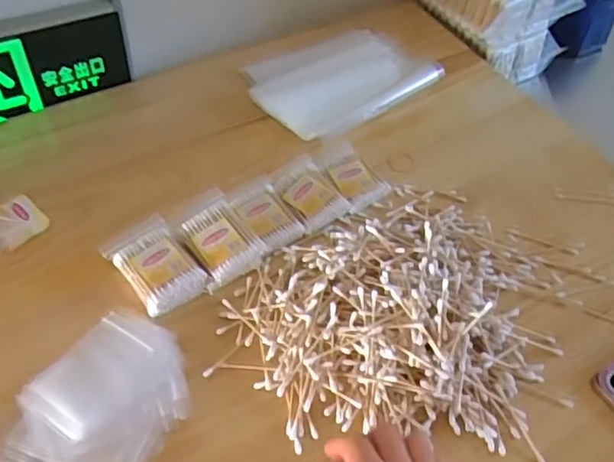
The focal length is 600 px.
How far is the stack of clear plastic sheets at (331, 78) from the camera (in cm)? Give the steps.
Edges: (271, 117), (435, 62)
True size ≈ 22.1 cm
Apparent size = √((435 − 271)² + (117 − 62)²) = 173 px
Distance = focal length × true size ÷ apparent size = 600 × 22.1 ÷ 173 = 76.6 cm
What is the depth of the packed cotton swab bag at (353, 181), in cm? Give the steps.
Edges: (330, 144), (372, 203)
True size ≈ 8.0 cm
Apparent size = √((372 − 330)² + (203 − 144)²) = 72 px
Distance = focal length × true size ÷ apparent size = 600 × 8.0 ÷ 72 = 66.7 cm
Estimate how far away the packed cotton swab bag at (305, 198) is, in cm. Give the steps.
Edges: (286, 164), (331, 221)
True size ≈ 7.9 cm
Apparent size = √((331 − 286)² + (221 − 164)²) = 73 px
Distance = focal length × true size ÷ apparent size = 600 × 7.9 ÷ 73 = 64.9 cm
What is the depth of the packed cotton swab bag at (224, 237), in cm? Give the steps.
Edges: (192, 199), (243, 274)
True size ≈ 8.9 cm
Apparent size = √((243 − 192)² + (274 − 199)²) = 91 px
Distance = focal length × true size ÷ apparent size = 600 × 8.9 ÷ 91 = 58.7 cm
